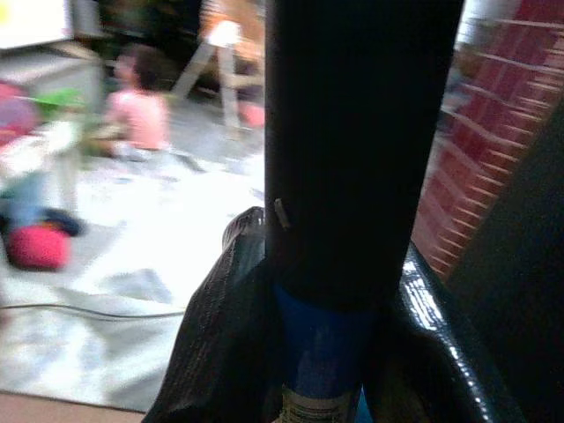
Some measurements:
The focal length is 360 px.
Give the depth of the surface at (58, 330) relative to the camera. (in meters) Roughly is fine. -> That's 0.91 m.
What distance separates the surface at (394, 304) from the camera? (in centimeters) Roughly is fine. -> The camera is 6 cm from the surface at (394, 304).
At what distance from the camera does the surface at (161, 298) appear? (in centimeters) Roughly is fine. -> Estimated at 105 cm.
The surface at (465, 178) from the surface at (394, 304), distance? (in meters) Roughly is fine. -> Close to 0.56 m.
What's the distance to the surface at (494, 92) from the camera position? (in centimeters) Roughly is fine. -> Maybe 52 cm.
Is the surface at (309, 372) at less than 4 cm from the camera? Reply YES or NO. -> NO.
